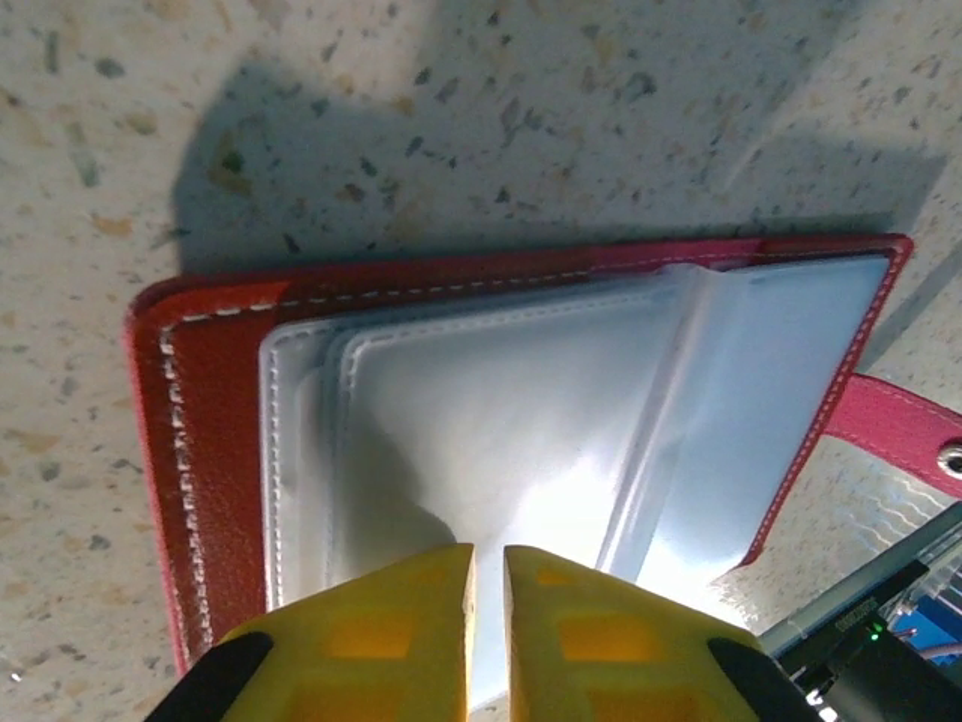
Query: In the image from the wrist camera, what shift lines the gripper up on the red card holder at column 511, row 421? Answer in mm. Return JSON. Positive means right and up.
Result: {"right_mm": 3, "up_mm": 27}
